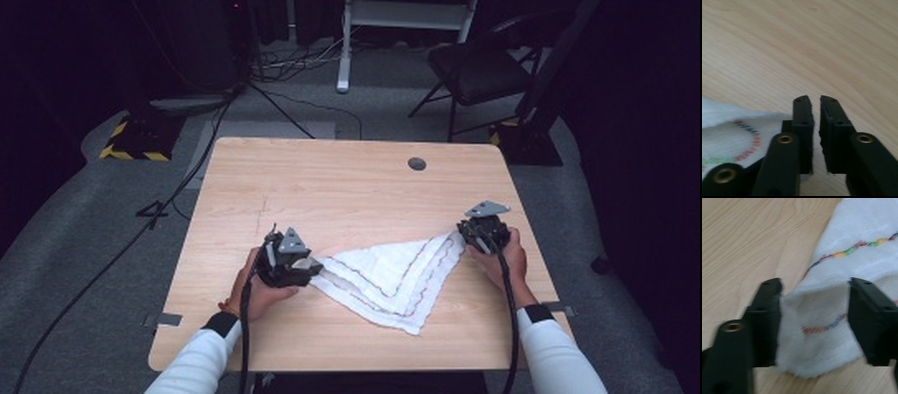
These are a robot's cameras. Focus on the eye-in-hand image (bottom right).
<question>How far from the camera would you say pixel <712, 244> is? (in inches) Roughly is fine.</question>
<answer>7 in</answer>
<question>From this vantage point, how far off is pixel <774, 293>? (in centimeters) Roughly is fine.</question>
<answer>9 cm</answer>
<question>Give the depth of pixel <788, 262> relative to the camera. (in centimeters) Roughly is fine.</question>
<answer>16 cm</answer>
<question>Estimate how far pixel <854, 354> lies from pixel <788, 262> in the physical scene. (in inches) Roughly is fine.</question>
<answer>3 in</answer>
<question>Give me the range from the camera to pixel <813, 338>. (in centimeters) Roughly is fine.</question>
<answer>12 cm</answer>
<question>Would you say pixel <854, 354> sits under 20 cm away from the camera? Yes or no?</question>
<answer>Yes</answer>
